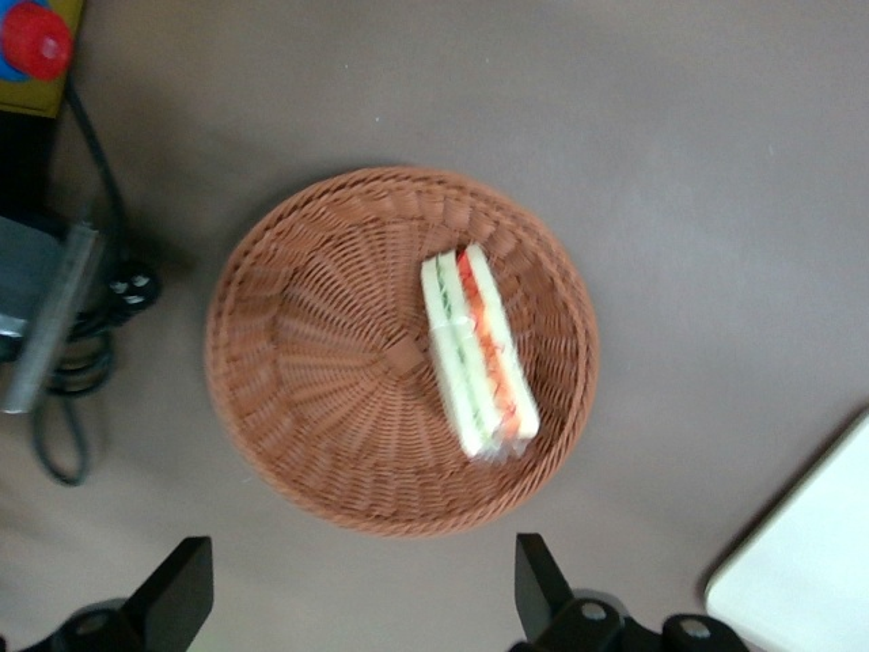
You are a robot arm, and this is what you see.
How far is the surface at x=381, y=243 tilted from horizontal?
~10°
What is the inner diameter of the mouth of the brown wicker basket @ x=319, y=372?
~10.7 inches
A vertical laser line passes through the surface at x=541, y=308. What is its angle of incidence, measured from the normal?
~57°
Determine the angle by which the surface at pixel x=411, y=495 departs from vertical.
~36°
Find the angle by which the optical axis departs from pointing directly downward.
~16°
